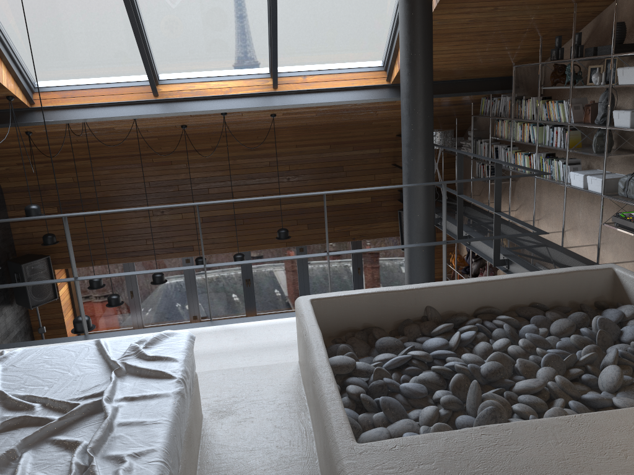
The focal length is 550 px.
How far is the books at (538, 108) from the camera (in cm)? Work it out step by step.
Edge pixels: (538, 97), (539, 120)
Real size ≈ 24.5 cm
Size in the image = sqrt((539 - 538)^2 + (120 - 97)^2) = 23 px
Distance from the camera = focal length * real size / size in the image = 550 * 24.5 / 23 = 585.9 cm
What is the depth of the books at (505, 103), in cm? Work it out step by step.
Edge pixels: (506, 94), (503, 115)
Real size ≈ 25.3 cm
Size in the image = sqrt((506 - 503)^2 + (115 - 94)^2) = 21 px
Distance from the camera = focal length * real size / size in the image = 550 * 25.3 / 21 = 662.6 cm
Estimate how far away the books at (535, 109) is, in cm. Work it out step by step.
Edge pixels: (534, 97), (535, 119)
Real size ≈ 24.4 cm
Size in the image = sqrt((535 - 534)^2 + (119 - 97)^2) = 22 px
Distance from the camera = focal length * real size / size in the image = 550 * 24.4 / 22 = 610.0 cm
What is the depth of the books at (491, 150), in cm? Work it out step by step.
Edge pixels: (487, 140), (487, 156)
Real size ≈ 21.5 cm
Size in the image = 156 - 140 = 16 px
Distance from the camera = focal length * real size / size in the image = 550 * 21.5 / 16 = 739.1 cm
